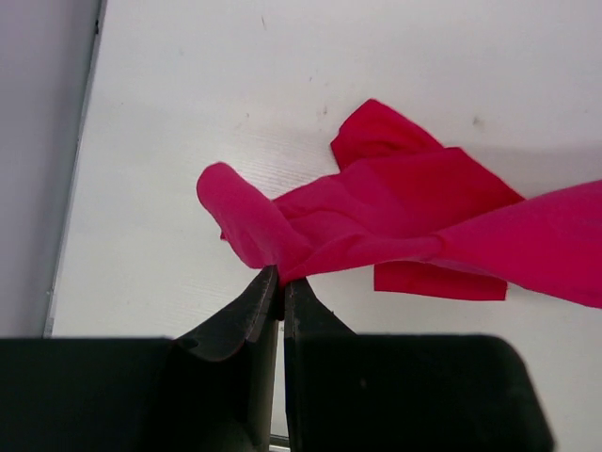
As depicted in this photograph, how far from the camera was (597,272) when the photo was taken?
0.32 metres

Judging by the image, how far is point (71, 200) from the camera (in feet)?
1.50

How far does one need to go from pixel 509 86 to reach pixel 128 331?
0.57m

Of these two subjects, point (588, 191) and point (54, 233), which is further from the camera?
point (54, 233)

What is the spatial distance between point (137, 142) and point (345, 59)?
0.28 meters

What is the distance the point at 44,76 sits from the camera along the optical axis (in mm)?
423

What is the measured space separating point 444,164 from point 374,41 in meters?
0.17

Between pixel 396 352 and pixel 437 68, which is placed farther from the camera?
pixel 437 68

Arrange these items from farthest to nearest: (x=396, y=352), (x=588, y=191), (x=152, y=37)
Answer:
(x=152, y=37), (x=588, y=191), (x=396, y=352)

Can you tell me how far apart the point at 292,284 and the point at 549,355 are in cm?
50.0

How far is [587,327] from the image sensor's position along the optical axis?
0.47 metres

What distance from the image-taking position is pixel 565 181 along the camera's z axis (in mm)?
460

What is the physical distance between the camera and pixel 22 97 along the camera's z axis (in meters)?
0.40

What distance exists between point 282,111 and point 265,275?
363 millimetres

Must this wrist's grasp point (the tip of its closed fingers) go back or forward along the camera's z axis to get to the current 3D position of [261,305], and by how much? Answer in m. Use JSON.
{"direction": "back", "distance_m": 0.049}

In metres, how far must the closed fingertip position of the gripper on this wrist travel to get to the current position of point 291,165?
0.32

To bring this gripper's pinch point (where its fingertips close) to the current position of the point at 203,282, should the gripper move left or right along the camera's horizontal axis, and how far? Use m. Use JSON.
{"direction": "left", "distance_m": 0.112}

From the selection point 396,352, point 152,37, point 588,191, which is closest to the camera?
point 396,352

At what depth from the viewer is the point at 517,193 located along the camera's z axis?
456mm

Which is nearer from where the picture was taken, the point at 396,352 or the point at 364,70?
the point at 396,352

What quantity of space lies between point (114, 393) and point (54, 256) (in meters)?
0.52

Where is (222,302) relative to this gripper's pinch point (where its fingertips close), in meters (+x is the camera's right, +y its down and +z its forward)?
(-0.088, 0.072, 0.313)

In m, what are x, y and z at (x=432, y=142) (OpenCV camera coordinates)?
(0.166, -0.110, 0.450)

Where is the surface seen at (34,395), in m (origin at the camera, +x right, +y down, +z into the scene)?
(-0.022, 0.014, 0.031)

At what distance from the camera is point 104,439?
29 millimetres

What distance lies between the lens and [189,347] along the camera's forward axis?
69 mm

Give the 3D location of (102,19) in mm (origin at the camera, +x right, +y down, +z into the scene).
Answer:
(-240, -263, 449)
